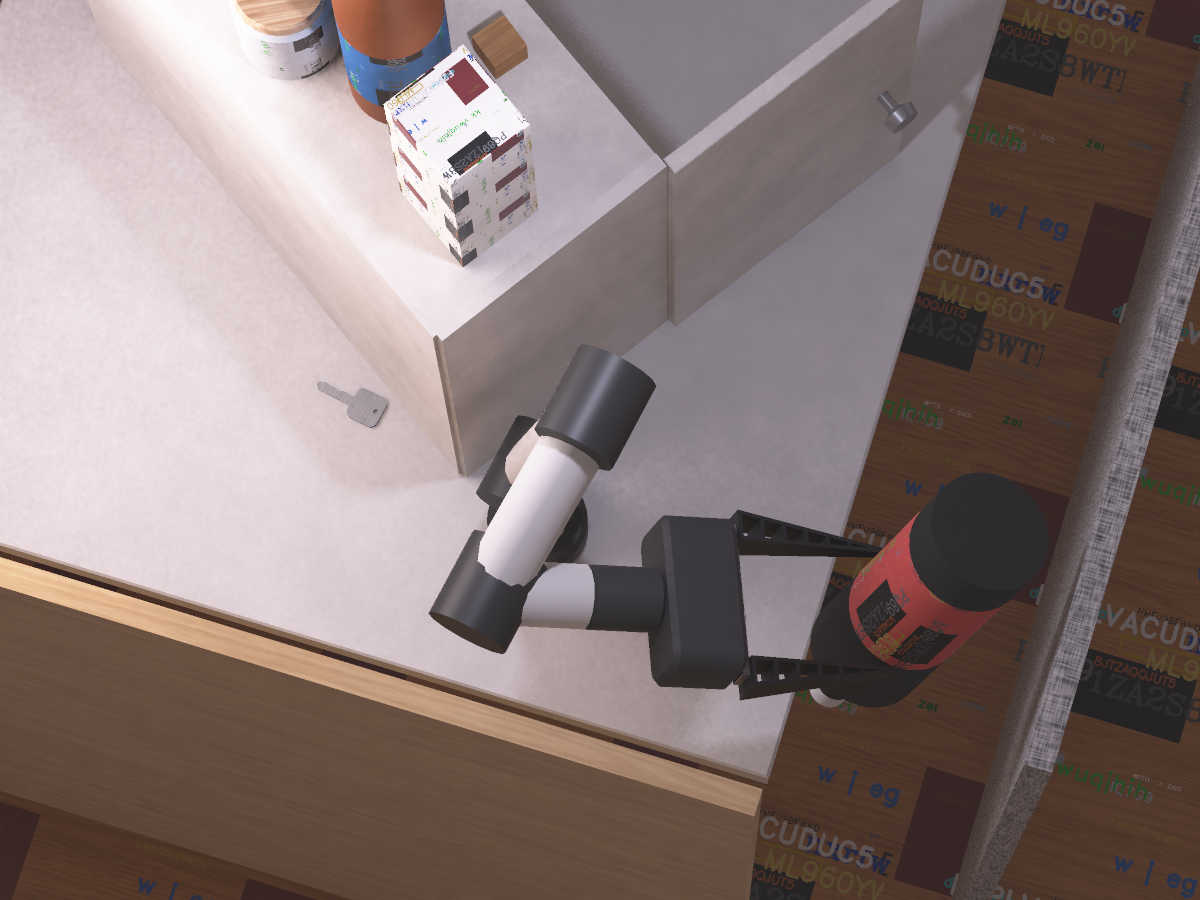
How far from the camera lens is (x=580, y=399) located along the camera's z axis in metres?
3.143

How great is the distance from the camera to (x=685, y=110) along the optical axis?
374.7 cm

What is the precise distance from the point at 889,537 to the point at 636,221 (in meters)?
1.173

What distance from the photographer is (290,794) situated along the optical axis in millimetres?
3831

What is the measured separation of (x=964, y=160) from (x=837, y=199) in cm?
87.4

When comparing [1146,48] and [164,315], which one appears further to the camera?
[1146,48]

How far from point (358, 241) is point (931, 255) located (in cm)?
136.0

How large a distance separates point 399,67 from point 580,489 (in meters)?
0.315

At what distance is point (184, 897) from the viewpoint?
4.413 meters

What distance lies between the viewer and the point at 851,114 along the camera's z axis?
3510mm

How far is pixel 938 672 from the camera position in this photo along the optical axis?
4.453m

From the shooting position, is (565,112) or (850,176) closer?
(565,112)

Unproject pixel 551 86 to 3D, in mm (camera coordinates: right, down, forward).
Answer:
(-35, -260, 3311)

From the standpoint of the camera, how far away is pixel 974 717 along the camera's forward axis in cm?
444.3

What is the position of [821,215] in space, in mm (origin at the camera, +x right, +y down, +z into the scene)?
(178, -189, 3724)

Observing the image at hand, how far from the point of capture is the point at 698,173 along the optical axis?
3.341m

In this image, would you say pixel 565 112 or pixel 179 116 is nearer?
pixel 565 112

